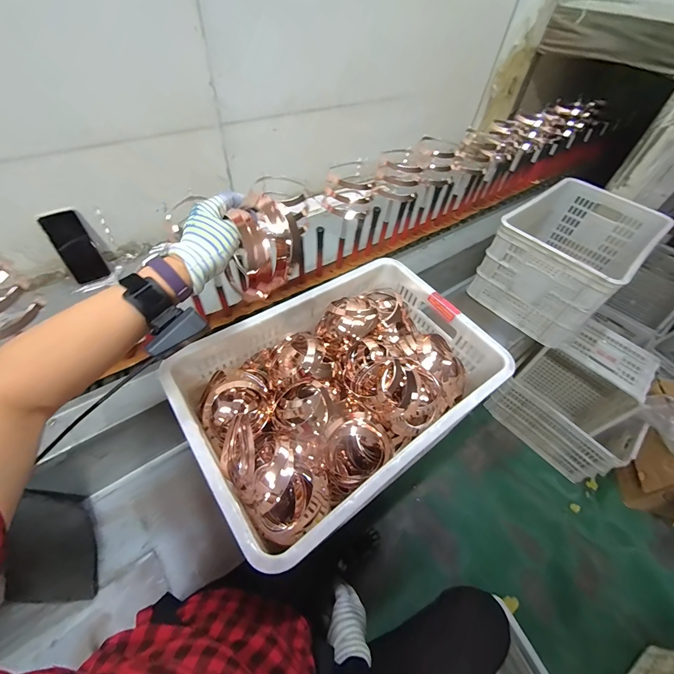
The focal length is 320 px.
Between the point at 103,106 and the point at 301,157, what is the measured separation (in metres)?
0.510

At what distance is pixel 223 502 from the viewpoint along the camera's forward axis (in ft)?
1.312

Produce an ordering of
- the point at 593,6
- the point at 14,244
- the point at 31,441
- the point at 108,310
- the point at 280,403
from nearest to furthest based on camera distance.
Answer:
the point at 31,441 → the point at 108,310 → the point at 280,403 → the point at 14,244 → the point at 593,6

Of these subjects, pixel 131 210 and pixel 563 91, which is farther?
pixel 563 91

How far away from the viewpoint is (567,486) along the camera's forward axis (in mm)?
1440

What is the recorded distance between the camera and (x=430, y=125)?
1.318 m

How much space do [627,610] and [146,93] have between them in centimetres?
208.7

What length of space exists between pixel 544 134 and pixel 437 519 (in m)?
1.437

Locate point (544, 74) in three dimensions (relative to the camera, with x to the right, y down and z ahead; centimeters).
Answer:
(83.5, -105.5, 128.1)

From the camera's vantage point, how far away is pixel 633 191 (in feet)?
3.652

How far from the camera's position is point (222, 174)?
947 mm

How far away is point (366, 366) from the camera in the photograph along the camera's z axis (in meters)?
0.600

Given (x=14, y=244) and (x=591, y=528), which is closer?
(x=14, y=244)

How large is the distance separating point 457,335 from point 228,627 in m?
0.595

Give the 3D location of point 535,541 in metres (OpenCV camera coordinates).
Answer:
(0.740, 0.763, 1.189)

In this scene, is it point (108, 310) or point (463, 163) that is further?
point (463, 163)

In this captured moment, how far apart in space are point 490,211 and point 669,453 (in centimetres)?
114.4

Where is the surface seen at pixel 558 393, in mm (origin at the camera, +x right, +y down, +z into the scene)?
(1081, 275, 1558)

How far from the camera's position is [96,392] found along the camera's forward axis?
60.3cm

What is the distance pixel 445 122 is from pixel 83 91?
126.4 centimetres

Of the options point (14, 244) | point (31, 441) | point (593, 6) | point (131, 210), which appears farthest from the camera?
point (593, 6)

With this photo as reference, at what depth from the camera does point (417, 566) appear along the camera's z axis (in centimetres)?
115.1

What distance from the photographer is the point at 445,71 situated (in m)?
1.185
